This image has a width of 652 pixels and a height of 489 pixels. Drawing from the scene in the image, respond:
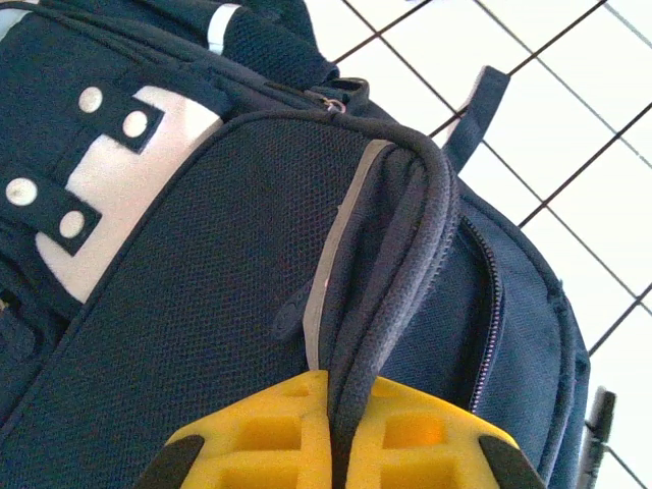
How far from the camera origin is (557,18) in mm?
369

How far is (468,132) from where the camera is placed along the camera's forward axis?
0.328 metres

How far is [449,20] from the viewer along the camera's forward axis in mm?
358

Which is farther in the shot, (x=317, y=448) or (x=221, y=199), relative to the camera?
(x=221, y=199)

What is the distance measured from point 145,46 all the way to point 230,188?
0.112 metres

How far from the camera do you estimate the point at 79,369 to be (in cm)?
16.9

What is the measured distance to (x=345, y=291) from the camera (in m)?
0.102

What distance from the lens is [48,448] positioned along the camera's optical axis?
16.3cm

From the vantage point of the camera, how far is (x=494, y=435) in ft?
0.212

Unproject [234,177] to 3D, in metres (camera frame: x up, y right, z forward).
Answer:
(0.031, -0.040, 0.180)

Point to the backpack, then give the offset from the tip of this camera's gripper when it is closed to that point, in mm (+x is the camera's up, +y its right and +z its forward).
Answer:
(204, 265), offset (26, -52, 76)

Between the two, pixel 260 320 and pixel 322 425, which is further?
pixel 260 320

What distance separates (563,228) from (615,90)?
14.8cm

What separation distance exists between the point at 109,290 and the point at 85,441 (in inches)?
2.41

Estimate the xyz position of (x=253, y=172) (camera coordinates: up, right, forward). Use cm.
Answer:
(3.3, -3.1, 17.8)

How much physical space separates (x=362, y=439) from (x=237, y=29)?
26.1 cm

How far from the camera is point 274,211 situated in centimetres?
16.8

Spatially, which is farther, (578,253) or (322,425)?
(578,253)
